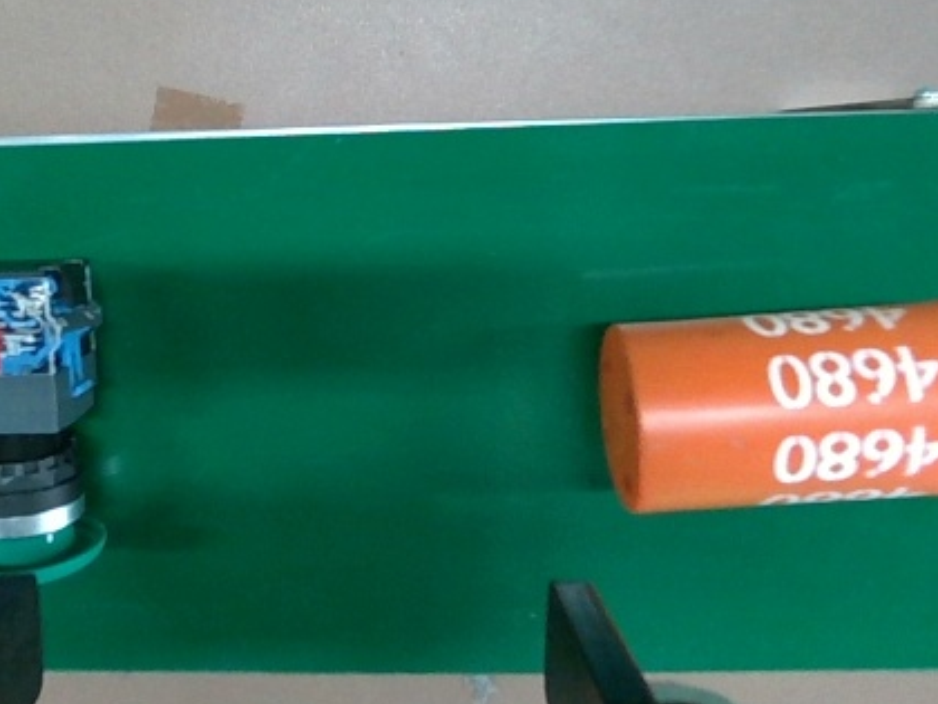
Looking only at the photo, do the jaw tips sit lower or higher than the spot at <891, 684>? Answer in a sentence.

In the photo, the jaw tips appear higher than the spot at <891, 684>.

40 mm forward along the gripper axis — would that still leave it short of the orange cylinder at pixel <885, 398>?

no

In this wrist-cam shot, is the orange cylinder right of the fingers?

yes

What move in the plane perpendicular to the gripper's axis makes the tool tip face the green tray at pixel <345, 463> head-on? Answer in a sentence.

It needs 8 mm right and 7 mm up.

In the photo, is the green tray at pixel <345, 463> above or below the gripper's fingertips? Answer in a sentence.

The green tray at pixel <345, 463> appears above the gripper's fingertips in the photo.

